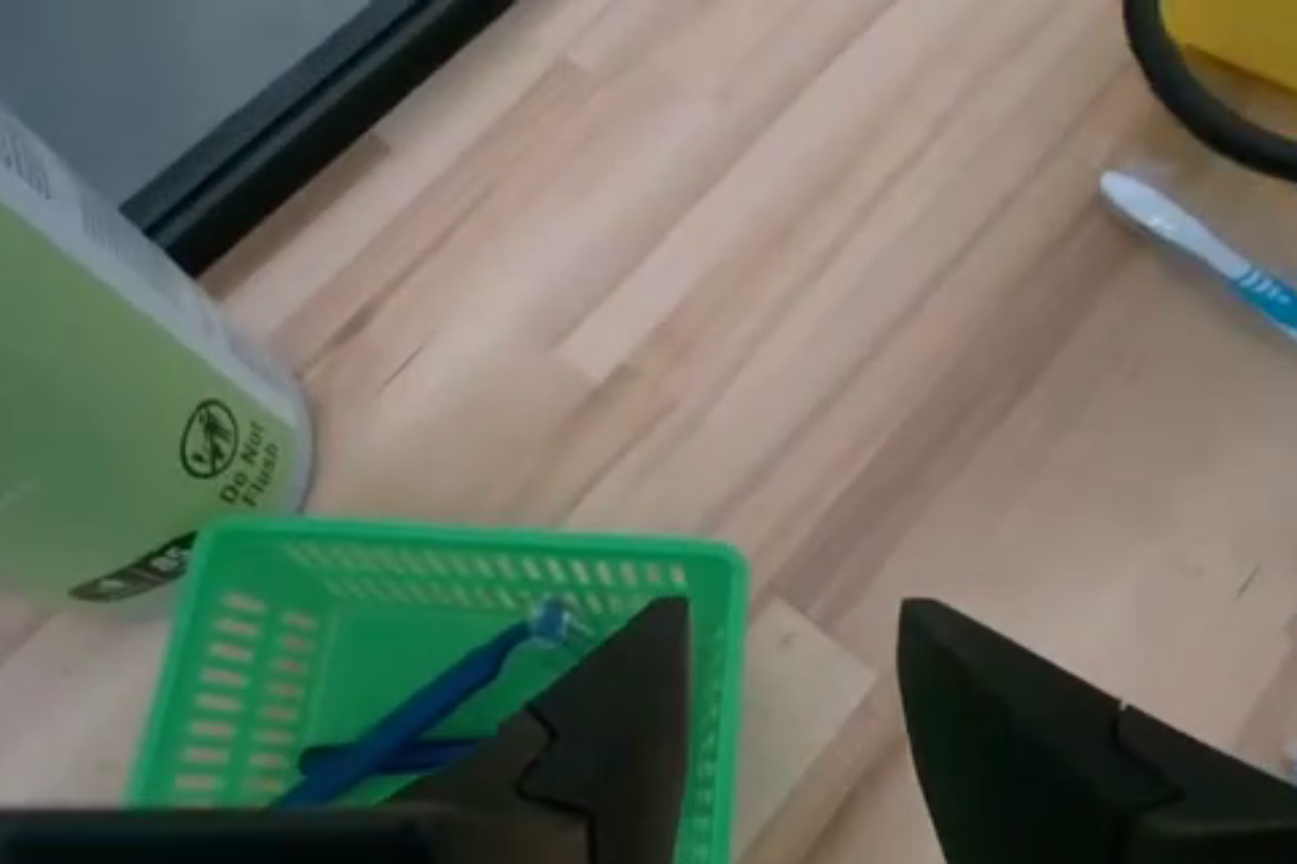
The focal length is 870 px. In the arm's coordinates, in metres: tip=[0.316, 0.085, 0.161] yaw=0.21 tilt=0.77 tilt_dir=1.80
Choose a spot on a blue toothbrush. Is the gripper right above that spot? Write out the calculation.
Blue toothbrush: pixel (431, 714)
Going straight down, the gripper lands at: (770, 780)
Gap right in the image ~ -0.097 m
Gap up in the image ~ 0.016 m
Image right, in the arm's axes = (cos(yaw), sin(yaw)) = (cos(0.21), sin(0.21)) = (0.978, 0.208)
Image up, in the arm's axes = (-sin(yaw), cos(yaw)) = (-0.208, 0.978)
Move = gap right * image right + gap up * image up = -0.097 * (0.978, 0.208) + 0.016 * (-0.208, 0.978) = (-0.098, -0.005) m
Goal = tip + move = (0.316, 0.085) + (-0.098, -0.005) = (0.218, 0.080) m
Length of the move = sqrt((-0.098)**2 + (-0.005)**2) = 0.098 m
Lined up (within 0.02 m)? 0.098 >= 0.02, so no
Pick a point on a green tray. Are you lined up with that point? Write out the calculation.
Green tray: pixel (431, 577)
Going straight down, the gripper lands at: (770, 780)
Gap right in the image ~ -0.098 m
Gap up in the image ~ 0.054 m
Image right, in the arm's axes = (cos(yaw), sin(yaw)) = (cos(0.21), sin(0.21)) = (0.978, 0.208)
Image up, in the arm's axes = (-sin(yaw), cos(yaw)) = (-0.208, 0.978)
Move = gap right * image right + gap up * image up = -0.098 * (0.978, 0.208) + 0.054 * (-0.208, 0.978) = (-0.107, 0.032) m
Goal = tip + move = (0.316, 0.085) + (-0.107, 0.032) = (0.209, 0.117) m
Length of the move = sqrt((-0.107)**2 + 0.032**2) = 0.112 m
Lined up (within 0.02 m)? 0.112 >= 0.02, so no
